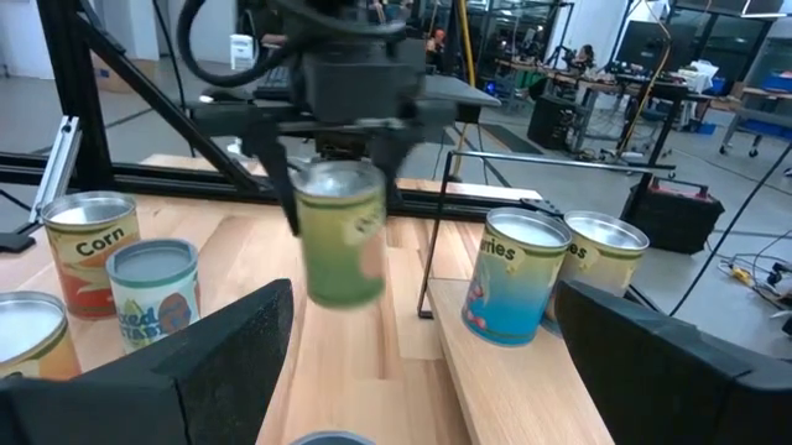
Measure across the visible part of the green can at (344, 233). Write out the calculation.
Actual size ≈ 5.4 cm
Edge pixels: (303, 239), (384, 228)
Size in pixels = √((384 - 303)² + (239 - 228)²) = 82 px
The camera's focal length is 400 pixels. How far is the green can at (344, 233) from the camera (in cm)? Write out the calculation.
Distance = focal length × actual size / size in pixels = 400 × 5.4 / 82 = 26.3 cm
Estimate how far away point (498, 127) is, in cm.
459.7
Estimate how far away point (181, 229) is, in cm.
52.1
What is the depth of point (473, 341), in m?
0.34
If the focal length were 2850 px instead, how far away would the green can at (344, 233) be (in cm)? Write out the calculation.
Distance = focal length × actual size / size in pixels = 2850 × 5.4 / 82 = 187.7 cm
